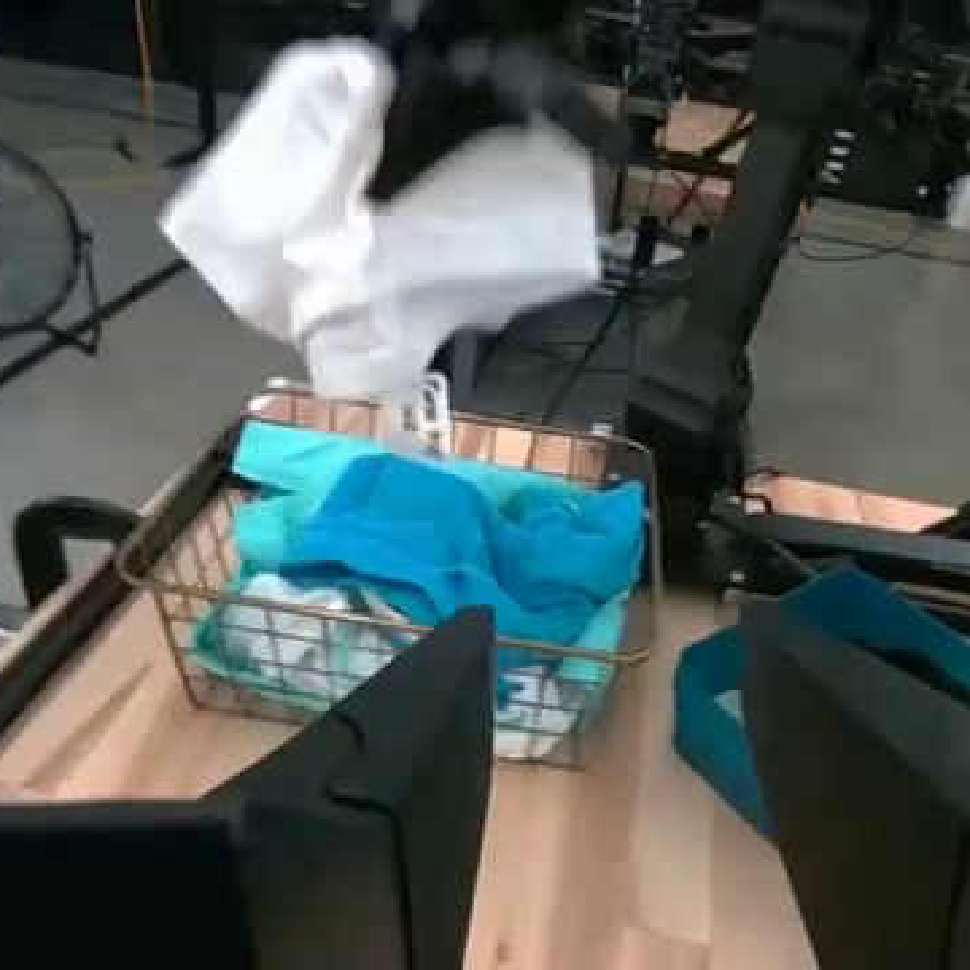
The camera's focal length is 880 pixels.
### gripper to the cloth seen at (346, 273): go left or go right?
left

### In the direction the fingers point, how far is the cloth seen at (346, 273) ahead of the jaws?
29.3 centimetres

